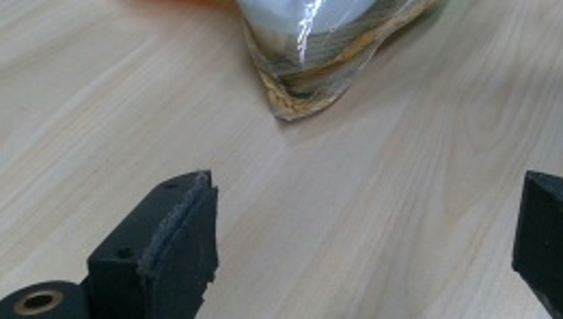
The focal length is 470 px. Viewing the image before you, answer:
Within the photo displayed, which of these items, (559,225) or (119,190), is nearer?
(559,225)

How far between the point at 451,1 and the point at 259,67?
0.128 m

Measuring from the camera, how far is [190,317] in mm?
85

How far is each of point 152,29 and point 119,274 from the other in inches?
7.47

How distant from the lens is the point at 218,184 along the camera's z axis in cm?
18.2

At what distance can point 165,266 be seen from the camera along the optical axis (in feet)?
0.240

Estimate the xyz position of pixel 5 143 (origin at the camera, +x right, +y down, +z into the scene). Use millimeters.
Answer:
(-107, -6, 193)

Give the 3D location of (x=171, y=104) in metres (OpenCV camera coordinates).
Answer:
(-0.046, -0.023, 0.206)

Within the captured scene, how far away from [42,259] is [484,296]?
0.492 ft

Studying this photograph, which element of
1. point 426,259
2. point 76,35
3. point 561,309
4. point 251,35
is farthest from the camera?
point 76,35

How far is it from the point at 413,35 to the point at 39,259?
0.633 ft

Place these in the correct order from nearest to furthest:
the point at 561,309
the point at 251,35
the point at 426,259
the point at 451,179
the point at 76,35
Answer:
the point at 561,309
the point at 426,259
the point at 451,179
the point at 251,35
the point at 76,35

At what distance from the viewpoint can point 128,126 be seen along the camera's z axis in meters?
0.199

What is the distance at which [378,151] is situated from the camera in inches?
7.55

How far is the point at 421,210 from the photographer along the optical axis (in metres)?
0.175

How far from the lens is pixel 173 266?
0.077 m

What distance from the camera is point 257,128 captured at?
0.654ft

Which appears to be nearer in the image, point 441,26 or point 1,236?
point 1,236

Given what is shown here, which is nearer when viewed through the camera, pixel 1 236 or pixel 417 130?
pixel 1 236

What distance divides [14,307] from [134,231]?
19mm

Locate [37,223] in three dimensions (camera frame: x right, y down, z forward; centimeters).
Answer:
(-8.5, 2.2, 17.1)

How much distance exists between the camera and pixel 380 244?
16.6 cm

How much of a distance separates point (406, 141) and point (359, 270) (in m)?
0.064
